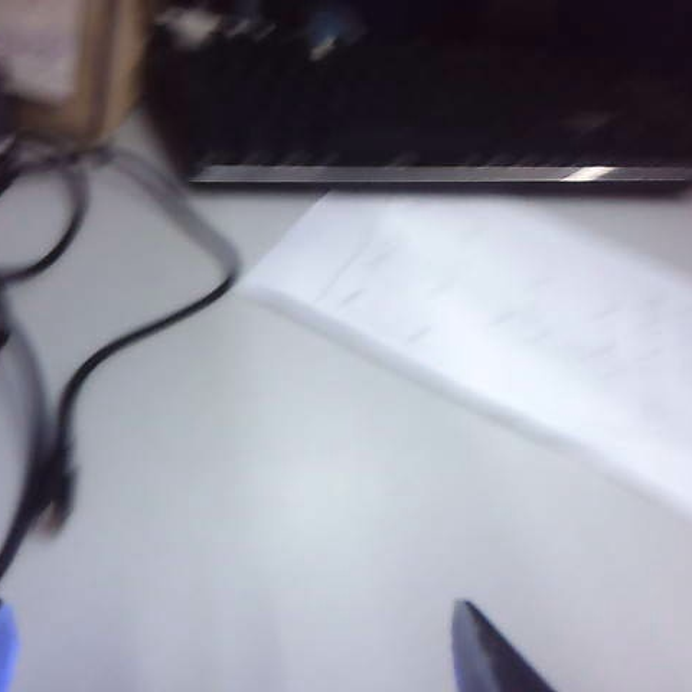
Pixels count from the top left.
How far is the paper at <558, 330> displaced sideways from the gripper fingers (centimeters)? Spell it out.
Fifteen centimetres to the right.
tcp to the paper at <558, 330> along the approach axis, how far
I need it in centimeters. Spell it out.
Twenty-four centimetres.
